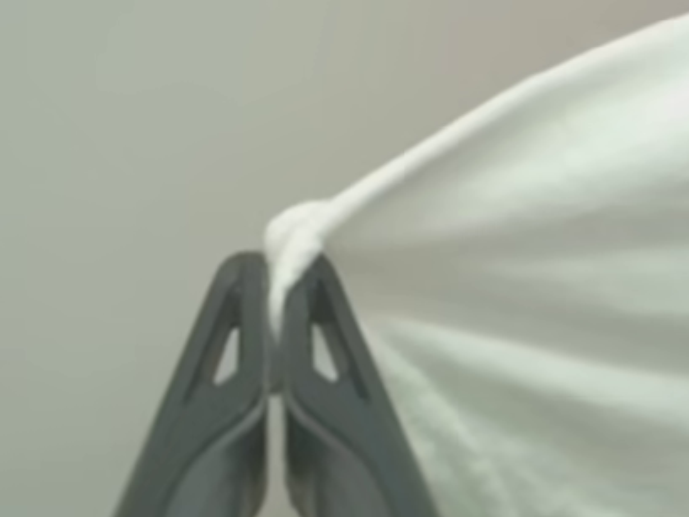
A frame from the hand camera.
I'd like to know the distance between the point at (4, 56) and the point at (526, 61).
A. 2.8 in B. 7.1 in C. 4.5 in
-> B.
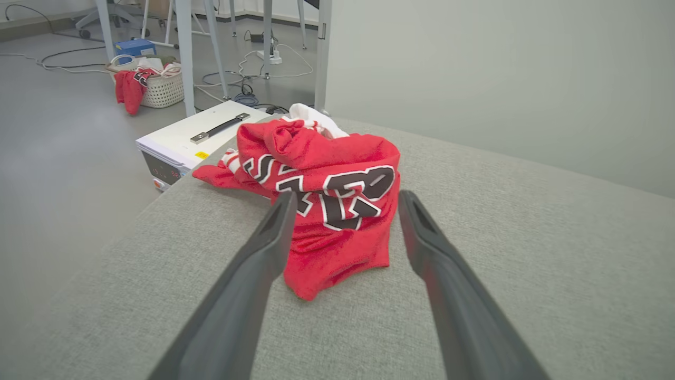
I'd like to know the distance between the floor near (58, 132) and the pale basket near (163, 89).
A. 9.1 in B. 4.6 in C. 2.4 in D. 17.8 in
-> D.
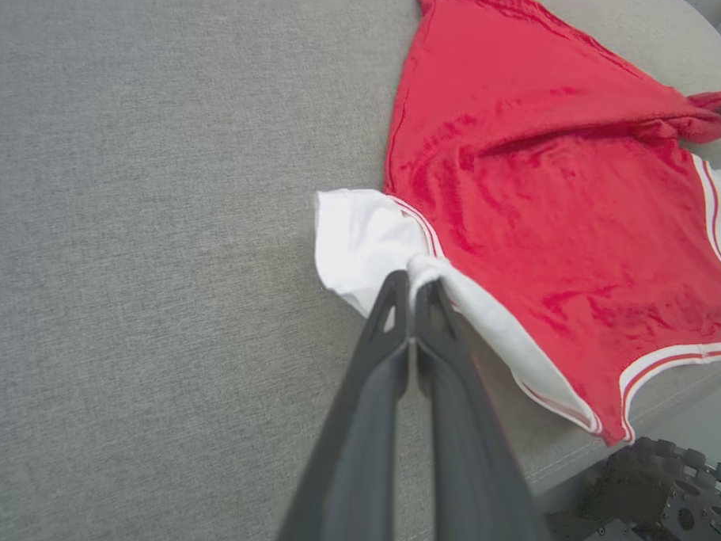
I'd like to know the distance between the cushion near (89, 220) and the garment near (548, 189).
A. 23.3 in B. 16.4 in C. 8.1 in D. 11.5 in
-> D.
